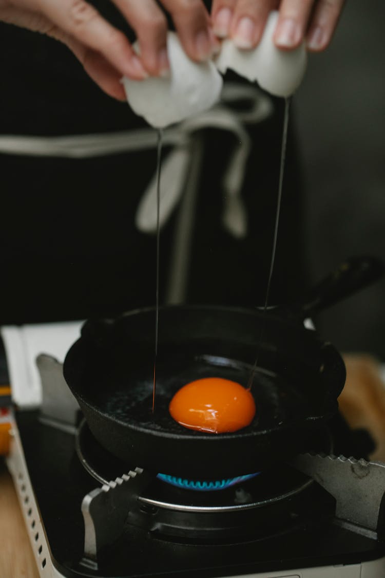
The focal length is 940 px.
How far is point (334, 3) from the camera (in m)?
0.445
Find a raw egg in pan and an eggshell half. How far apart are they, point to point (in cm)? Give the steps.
Raw egg in pan: at (212, 405), depth ≈ 47.5 cm
Eggshell half: at (175, 89), depth ≈ 42.4 cm
Difference across the image ≈ 15.0 cm
Depth difference = 47.5 - 42.4 = 5.1 cm
Total distance = √(difference across the image² + depth difference²) = √(15.0² + 5.1²) = 15.8 cm
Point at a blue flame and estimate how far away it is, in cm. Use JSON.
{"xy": [205, 483], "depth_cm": 44.6}
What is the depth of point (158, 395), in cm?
50.7
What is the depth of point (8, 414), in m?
0.530
